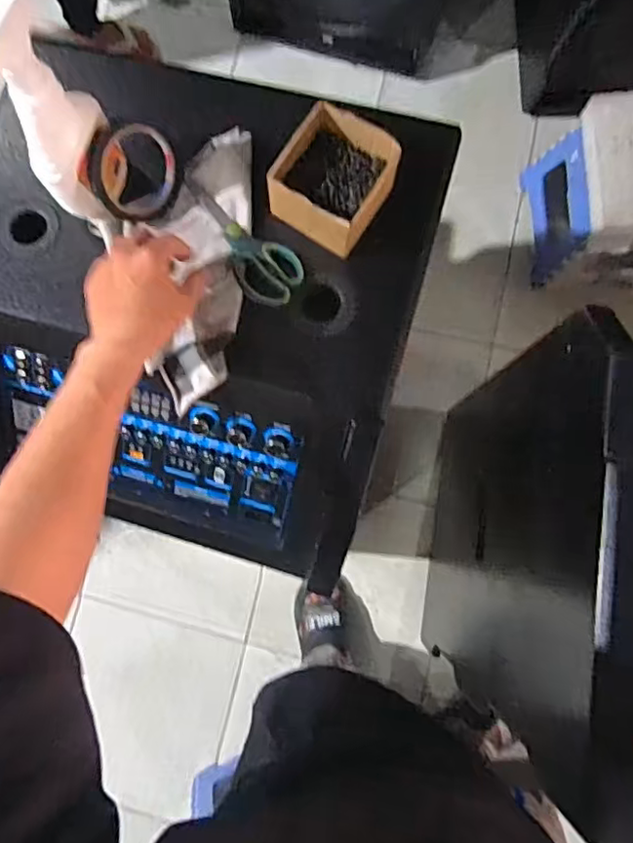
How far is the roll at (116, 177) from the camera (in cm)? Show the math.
Edges: (133, 122), (133, 225)
Real size across the view ≈ 10.4 cm
Apparent size = 225 - 122 = 103 px
Focal length ≈ 610 px
Depth = focal length × real size / apparent size = 610 × 10.4 / 103 = 61.6 cm
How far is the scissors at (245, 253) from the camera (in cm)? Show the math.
Edges: (182, 185), (304, 279)
Real size across the view ≈ 15.9 cm
Apparent size = √((304 - 182)² + (279 - 185)²) = 154 px
Depth = focal length × real size / apparent size = 610 × 15.9 / 154 = 63.0 cm
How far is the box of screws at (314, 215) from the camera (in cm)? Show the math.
Edges: (367, 120), (296, 232)
Real size across the view ≈ 13.2 cm
Apparent size = √((367 - 296)² + (232 - 120)²) = 133 px
Depth = focal length × real size / apparent size = 610 × 13.2 / 133 = 60.5 cm
